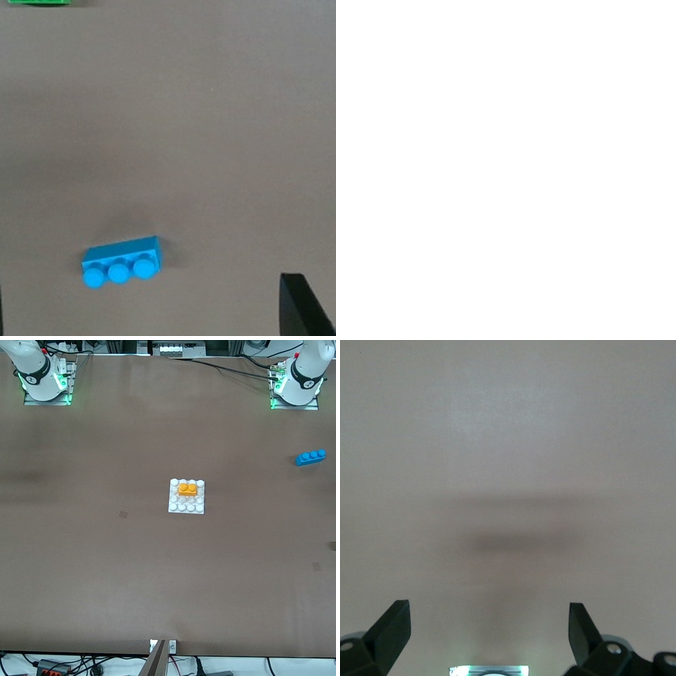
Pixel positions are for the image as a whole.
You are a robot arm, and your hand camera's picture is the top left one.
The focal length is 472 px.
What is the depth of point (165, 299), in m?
0.630
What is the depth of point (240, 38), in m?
0.561
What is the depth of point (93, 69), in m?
0.573
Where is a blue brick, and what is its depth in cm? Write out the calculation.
Location: (121, 260)
Edges: (82, 269), (161, 255)
Size in pixels = sqrt((161 - 82)**2 + (269 - 255)**2) = 80 px
Real size ~ 9.9 cm
Distance = focal length * real size / size in pixels = 472 * 9.9 / 80 = 58.4 cm
